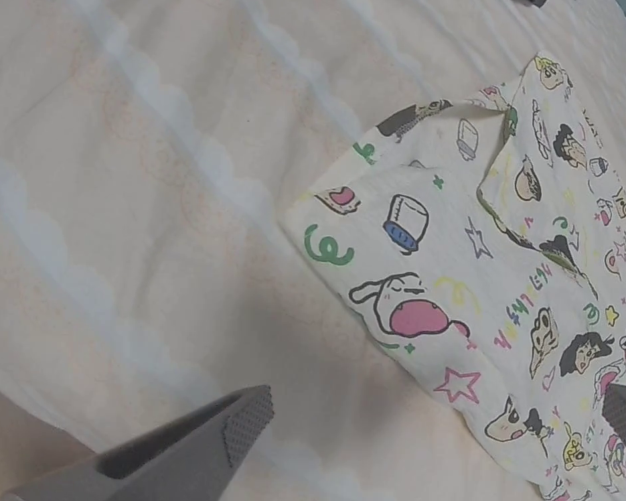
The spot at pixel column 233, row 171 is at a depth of 165 mm.
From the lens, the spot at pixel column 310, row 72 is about 189 mm away.
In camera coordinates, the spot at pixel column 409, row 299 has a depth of 160 mm.
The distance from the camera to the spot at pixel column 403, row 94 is 214 mm.
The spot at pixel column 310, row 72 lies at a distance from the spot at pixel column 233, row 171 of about 76 mm.
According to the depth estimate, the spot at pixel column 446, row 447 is 181 mm from the camera.
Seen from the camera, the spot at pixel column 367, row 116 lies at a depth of 200 mm.
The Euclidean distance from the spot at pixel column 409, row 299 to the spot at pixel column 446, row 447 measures 101 mm.
